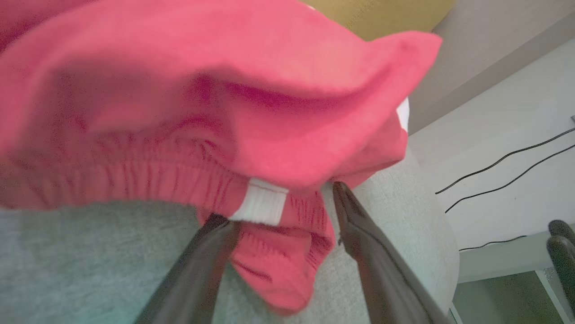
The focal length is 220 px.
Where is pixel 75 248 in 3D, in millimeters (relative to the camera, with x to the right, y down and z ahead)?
(-70, 25, 69)

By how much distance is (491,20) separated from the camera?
21.50 inches

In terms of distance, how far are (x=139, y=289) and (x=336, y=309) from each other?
113mm

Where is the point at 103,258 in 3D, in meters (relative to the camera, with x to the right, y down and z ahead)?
(-0.063, 0.030, 0.073)

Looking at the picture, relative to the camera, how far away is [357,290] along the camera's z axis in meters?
0.156

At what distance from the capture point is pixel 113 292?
0.071 m

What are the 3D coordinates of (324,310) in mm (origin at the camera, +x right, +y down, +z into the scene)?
(23, 84, 132)

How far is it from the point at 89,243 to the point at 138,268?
0.018 m

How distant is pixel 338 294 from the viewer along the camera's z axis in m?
0.145

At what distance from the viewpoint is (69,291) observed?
0.210 ft

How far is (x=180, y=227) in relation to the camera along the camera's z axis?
0.094 metres

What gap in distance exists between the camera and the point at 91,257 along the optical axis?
7.1 cm

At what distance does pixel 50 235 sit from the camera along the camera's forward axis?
0.216 feet

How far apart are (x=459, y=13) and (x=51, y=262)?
908 mm

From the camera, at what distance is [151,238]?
8.5 centimetres
